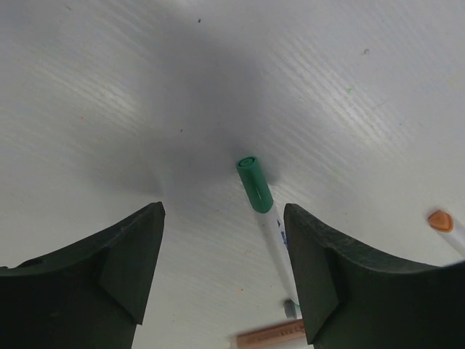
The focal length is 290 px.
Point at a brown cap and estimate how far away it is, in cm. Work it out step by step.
Pixel: (439, 221)
Edges: (437, 230), (446, 212)
Apparent size = sqrt((446 - 437)^2 + (230 - 212)^2) = 20 px
Physical size: about 1.2 cm
Distance from the camera = focal length * physical size / apparent size = 290 * 1.2 / 20 = 17.4 cm
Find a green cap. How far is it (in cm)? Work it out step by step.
Pixel: (249, 170)
Edges: (245, 189), (265, 181)
Apparent size = sqrt((265 - 245)^2 + (189 - 181)^2) = 22 px
Physical size: about 1.2 cm
Distance from the camera = focal length * physical size / apparent size = 290 * 1.2 / 22 = 15.8 cm
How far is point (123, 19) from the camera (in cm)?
11.7
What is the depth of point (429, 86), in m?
0.140
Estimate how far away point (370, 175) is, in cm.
16.3
